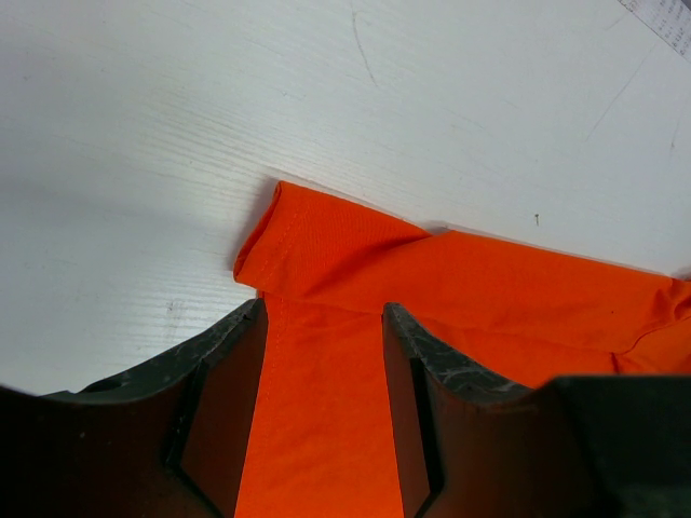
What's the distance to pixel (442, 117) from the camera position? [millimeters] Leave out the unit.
271
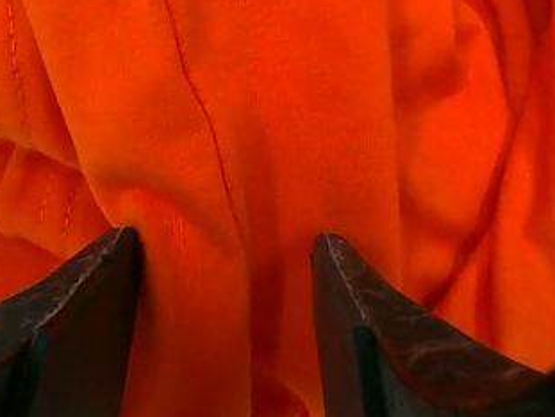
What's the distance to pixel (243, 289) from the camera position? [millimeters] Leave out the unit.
144
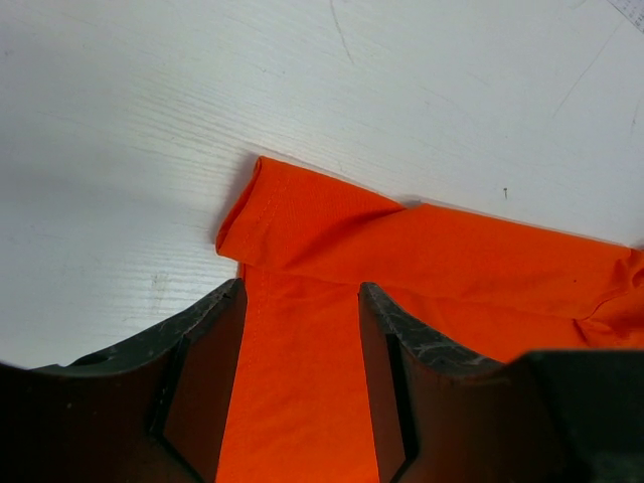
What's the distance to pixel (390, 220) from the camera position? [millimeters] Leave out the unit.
264
